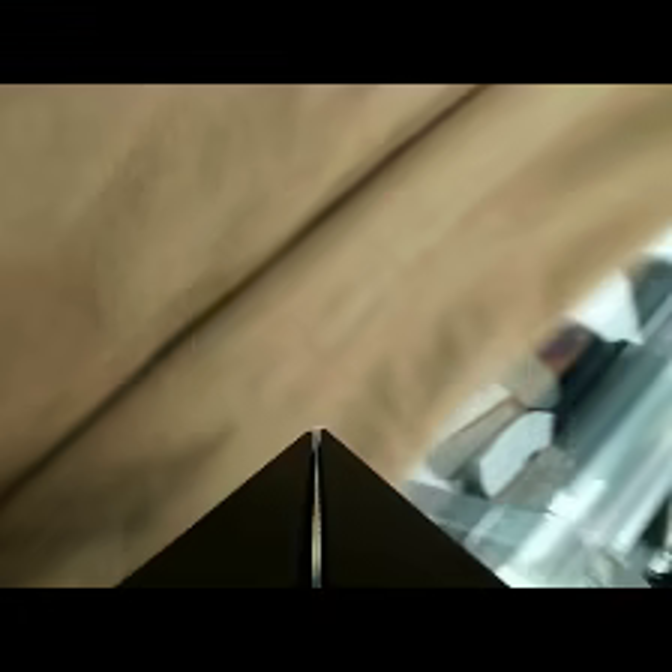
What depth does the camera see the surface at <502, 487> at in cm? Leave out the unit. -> 42.7
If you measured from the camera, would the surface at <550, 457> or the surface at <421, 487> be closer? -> surface at <421, 487>
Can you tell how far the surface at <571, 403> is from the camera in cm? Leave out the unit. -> 45.2
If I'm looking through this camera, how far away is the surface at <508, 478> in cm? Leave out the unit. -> 42.9
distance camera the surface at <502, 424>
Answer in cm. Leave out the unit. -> 40.0
